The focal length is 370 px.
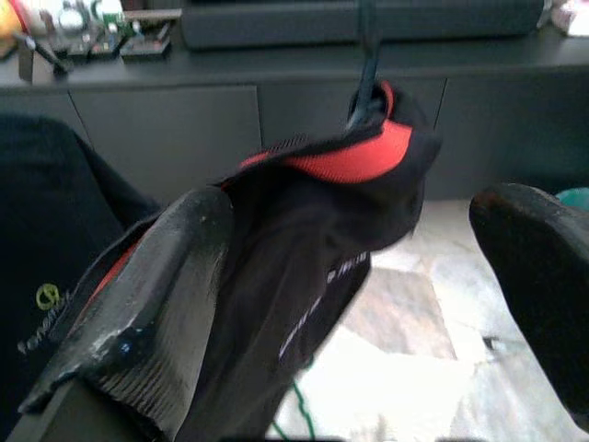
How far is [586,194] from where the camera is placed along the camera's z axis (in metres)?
0.816

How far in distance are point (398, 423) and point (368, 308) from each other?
0.257m

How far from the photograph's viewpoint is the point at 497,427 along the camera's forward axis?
27.83 inches

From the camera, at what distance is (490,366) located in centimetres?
79.2

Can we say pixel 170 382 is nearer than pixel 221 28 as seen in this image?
Yes

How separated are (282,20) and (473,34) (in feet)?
1.373

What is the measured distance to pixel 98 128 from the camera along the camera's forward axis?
0.765m

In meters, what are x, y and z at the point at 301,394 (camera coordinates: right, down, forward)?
(0.012, 0.369, 0.765)

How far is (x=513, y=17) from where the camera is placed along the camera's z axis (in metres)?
0.795

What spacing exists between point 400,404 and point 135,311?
81.6 centimetres

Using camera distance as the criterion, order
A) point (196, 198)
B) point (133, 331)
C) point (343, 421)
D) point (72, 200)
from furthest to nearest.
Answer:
point (343, 421) → point (72, 200) → point (196, 198) → point (133, 331)

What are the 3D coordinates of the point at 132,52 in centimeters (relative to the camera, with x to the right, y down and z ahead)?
(-34.4, -34.8, 78.1)

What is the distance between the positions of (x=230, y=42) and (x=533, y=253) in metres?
0.845

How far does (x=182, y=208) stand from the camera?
3.11 inches

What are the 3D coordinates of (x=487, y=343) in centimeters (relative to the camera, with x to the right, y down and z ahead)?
(43.0, 28.4, 82.7)

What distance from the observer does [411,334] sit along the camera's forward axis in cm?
84.9

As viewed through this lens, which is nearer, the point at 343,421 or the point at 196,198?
the point at 196,198

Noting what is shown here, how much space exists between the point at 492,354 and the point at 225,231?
0.897 meters

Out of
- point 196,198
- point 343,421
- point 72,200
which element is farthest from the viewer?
point 343,421

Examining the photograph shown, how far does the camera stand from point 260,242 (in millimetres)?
117

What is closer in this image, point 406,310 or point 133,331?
point 133,331

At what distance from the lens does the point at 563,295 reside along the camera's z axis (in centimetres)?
6.9
